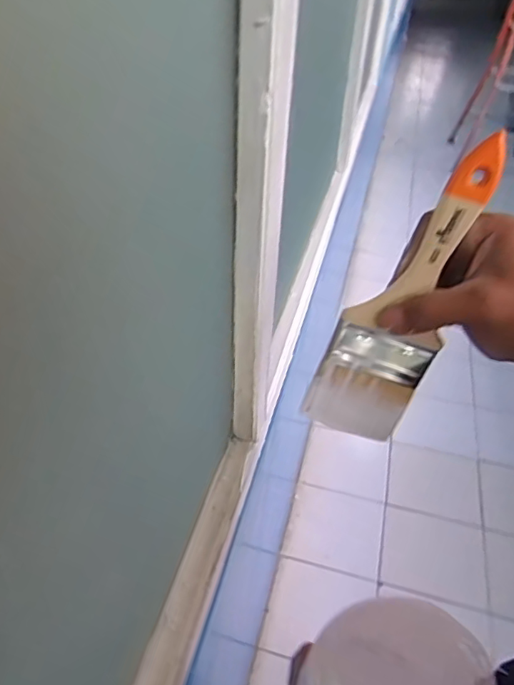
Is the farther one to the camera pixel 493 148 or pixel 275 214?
pixel 275 214

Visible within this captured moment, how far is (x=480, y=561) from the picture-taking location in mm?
1714

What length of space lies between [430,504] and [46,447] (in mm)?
1631

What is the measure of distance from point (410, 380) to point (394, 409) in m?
0.024

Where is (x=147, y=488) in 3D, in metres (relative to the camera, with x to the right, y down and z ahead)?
(-0.131, 0.179, 0.576)

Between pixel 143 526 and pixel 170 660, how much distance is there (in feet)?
0.771

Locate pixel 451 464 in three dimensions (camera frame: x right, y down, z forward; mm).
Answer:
(695, 484, 1987)

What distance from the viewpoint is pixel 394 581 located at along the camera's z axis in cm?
158.8

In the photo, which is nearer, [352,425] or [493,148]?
[493,148]

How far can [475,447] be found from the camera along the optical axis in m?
2.078

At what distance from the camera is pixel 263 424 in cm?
55.2

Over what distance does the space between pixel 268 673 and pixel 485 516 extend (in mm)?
965

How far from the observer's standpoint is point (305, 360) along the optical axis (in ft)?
8.407

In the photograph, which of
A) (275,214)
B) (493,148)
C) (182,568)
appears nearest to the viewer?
(493,148)

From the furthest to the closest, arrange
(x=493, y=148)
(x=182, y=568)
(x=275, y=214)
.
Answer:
(x=275, y=214), (x=182, y=568), (x=493, y=148)

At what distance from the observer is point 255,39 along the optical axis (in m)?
0.321

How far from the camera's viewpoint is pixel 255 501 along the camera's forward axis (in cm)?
173.1

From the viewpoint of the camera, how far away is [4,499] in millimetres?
499

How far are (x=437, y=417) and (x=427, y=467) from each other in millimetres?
228

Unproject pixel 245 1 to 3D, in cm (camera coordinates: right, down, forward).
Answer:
(-1.1, -17.8, 31.1)

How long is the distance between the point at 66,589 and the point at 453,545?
62.16 inches

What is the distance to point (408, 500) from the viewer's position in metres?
1.859
